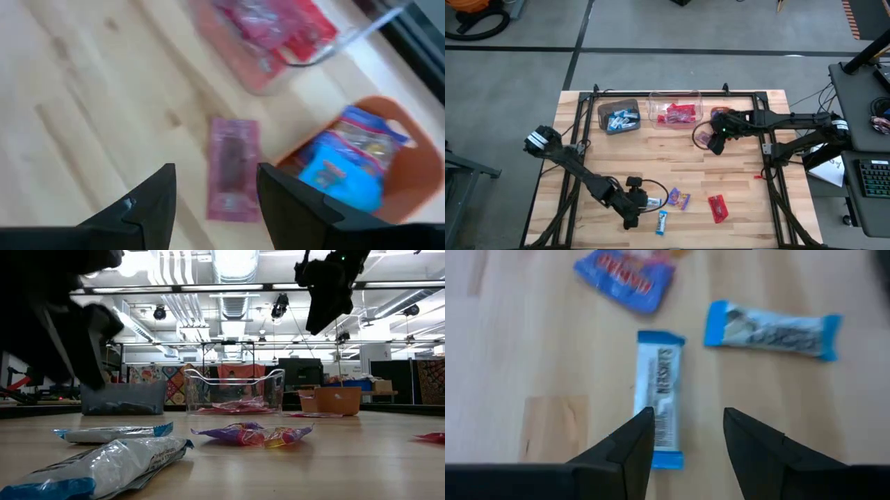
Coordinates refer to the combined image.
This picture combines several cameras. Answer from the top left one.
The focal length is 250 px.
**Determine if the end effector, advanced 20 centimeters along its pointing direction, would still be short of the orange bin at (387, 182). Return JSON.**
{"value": false}

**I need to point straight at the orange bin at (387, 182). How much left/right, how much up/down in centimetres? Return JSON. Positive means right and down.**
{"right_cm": 18.7, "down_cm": 8.3}

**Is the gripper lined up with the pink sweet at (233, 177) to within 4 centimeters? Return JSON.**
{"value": false}

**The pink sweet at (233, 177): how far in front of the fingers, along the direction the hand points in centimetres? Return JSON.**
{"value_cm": 14.1}

